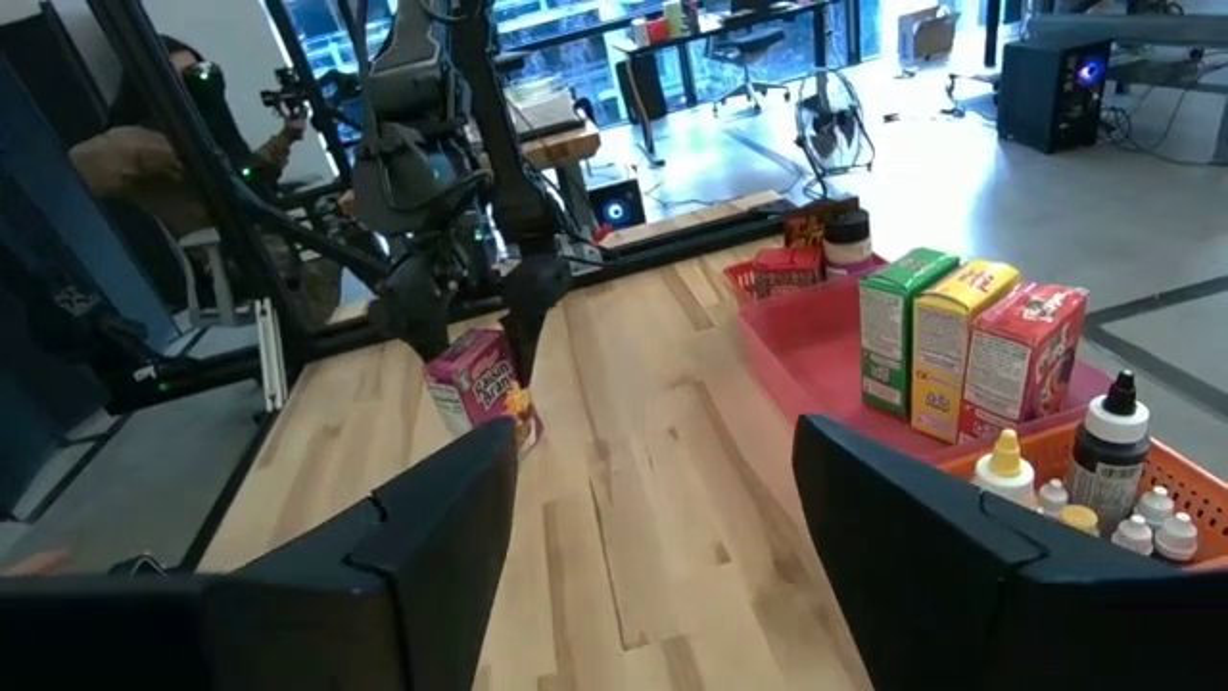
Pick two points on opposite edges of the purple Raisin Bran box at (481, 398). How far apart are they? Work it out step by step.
Real size ≈ 7.1 cm
Endpoints: (441, 415), (517, 383)
Size in pixels = √((517 - 441)² + (415 - 383)²) = 82 px
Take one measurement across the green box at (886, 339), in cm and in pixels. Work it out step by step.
Real size ≈ 13.5 cm
Endpoints: (866, 402), (917, 247)
Size in pixels = √((917 - 866)² + (402 - 247)²) = 163 px
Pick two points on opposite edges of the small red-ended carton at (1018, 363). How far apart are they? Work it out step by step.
Real size ≈ 7.0 cm
Endpoints: (970, 357), (1071, 371)
Size in pixels = √((1071 - 970)² + (371 - 357)²) = 102 px
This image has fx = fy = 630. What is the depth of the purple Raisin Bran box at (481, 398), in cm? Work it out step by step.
Distance = focal length · real size / size in pixels = 630 · 7.1 / 82 = 54.5 cm
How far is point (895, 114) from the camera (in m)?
4.075
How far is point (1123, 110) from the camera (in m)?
3.031
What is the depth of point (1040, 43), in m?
2.954
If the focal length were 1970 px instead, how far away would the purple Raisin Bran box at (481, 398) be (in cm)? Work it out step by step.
Distance = focal length · real size / size in pixels = 1970 · 7.1 / 82 = 170.6 cm
